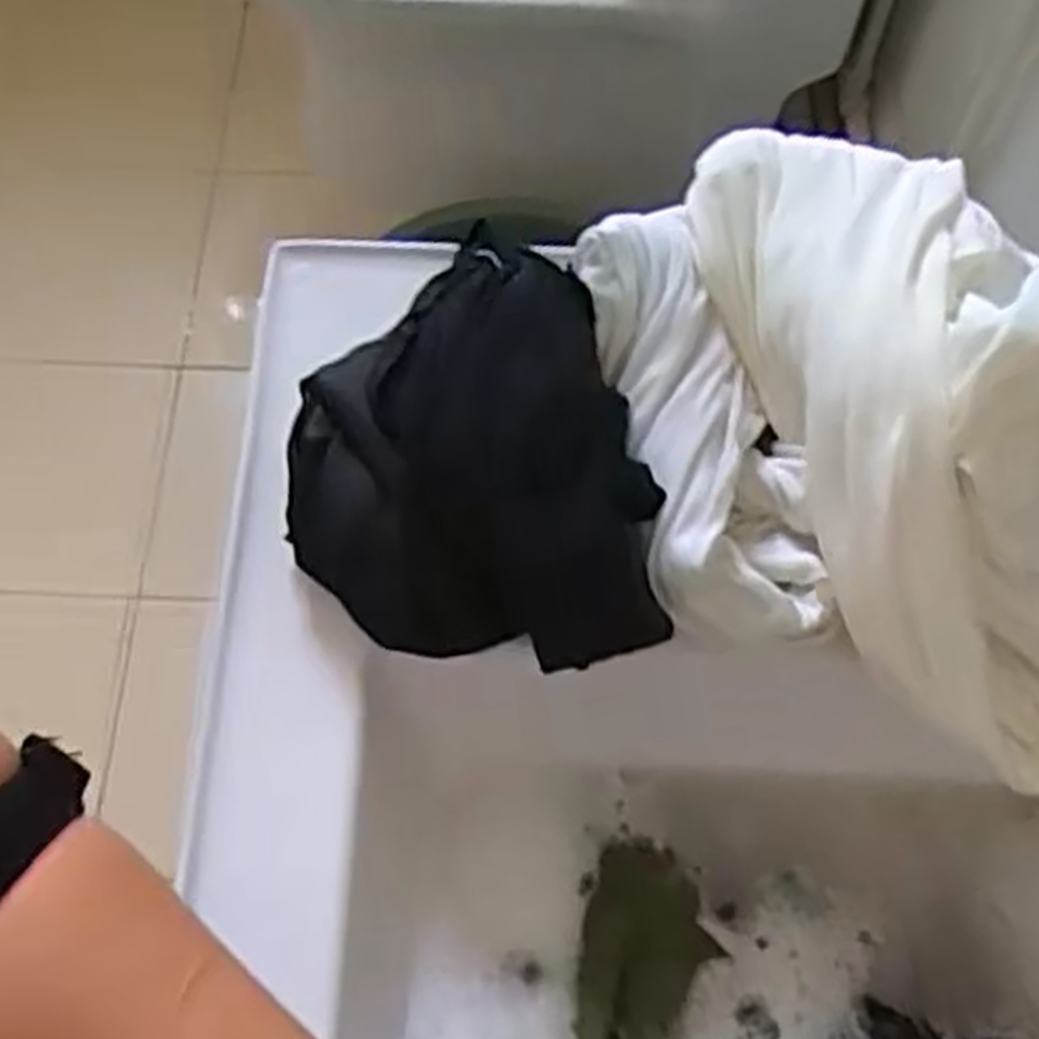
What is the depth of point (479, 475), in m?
0.459
